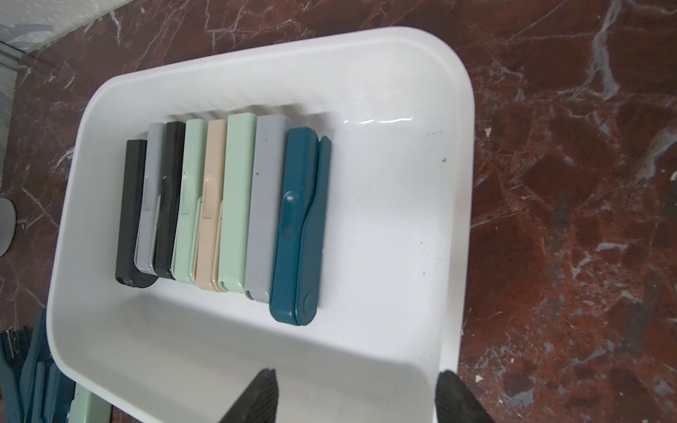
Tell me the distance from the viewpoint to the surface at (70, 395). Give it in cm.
35.8 centimetres.
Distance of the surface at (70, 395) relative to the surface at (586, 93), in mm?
591 millimetres.
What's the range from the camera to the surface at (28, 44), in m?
0.569 metres.
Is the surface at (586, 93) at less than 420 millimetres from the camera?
Yes.
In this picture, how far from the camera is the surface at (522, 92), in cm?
19.2 centimetres.
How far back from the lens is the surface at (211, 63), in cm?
22.0 centimetres.
